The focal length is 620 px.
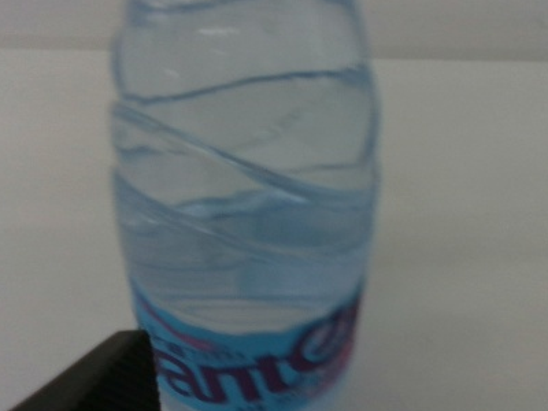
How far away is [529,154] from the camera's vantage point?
326 mm

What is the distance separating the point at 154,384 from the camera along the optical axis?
0.400 feet

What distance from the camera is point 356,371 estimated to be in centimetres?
21.8

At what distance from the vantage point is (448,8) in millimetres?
450

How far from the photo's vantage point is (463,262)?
0.258 metres

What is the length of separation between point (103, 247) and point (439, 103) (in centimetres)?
21.1

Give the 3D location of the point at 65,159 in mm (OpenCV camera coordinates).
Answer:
(-96, -21, 298)

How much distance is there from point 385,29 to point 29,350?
340 millimetres

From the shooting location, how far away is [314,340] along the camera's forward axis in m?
0.145

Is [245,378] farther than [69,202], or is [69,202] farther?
[69,202]

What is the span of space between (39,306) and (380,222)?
0.141 metres

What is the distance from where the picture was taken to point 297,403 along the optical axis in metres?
0.162

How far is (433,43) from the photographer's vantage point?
1.528 feet

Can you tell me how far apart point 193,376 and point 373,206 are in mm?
152

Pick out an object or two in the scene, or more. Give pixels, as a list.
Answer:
- clear blue-capped water bottle (244, 217)

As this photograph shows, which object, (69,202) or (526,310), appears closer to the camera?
(526,310)

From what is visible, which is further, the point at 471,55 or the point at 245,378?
the point at 471,55

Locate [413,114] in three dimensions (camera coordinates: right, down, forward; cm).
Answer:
(8.0, -5.2, 35.1)
